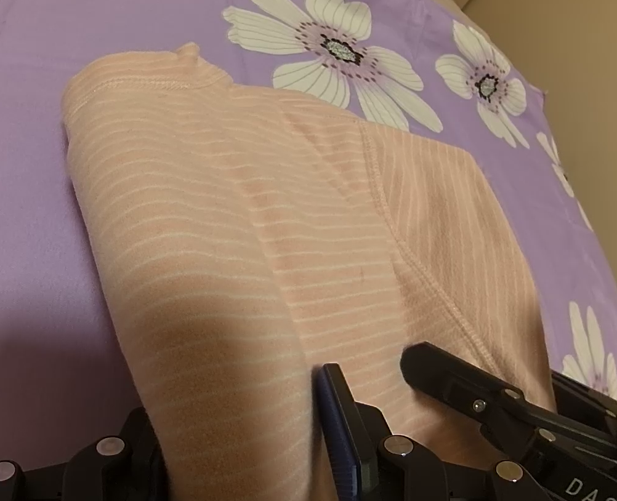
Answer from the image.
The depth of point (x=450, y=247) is 0.17 m.
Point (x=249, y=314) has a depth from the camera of 0.10 m.
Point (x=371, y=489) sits 0.07 m from the camera.
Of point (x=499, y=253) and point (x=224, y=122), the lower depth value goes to point (x=224, y=122).
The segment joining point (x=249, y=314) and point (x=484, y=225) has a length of 0.14 m.
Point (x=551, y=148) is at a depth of 0.63 m.
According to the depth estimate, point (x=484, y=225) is 0.18 m from the camera.
